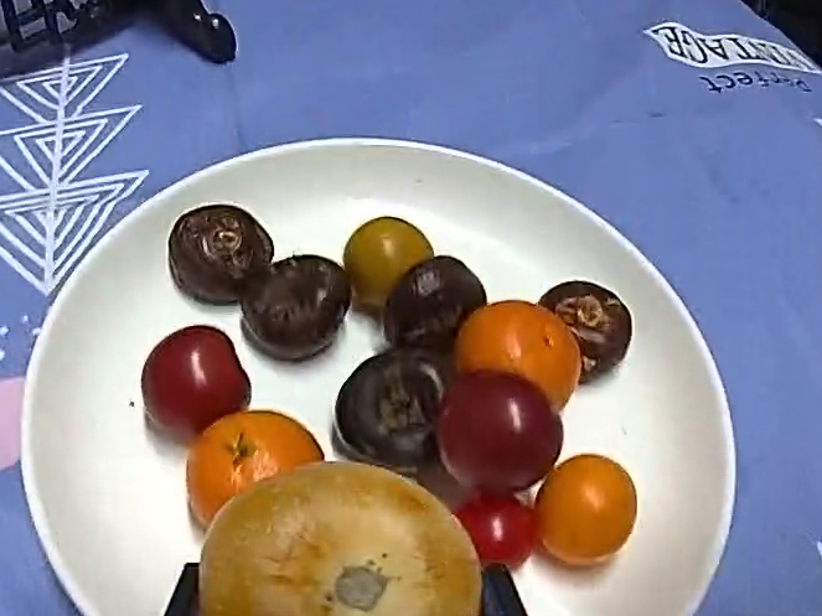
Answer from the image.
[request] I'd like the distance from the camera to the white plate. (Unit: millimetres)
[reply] 252 mm
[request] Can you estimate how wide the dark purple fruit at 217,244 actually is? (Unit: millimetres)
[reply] 41 mm
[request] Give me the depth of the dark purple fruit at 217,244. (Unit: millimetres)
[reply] 291 mm
